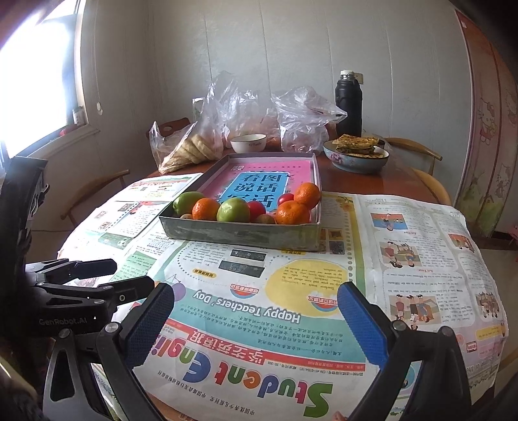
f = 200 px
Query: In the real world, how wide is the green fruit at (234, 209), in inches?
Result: 1.5
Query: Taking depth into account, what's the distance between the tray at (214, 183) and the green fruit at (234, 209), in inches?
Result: 8.1
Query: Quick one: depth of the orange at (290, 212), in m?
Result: 0.236
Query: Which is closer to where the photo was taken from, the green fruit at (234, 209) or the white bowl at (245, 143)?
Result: green fruit
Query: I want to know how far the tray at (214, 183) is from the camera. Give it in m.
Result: 0.418
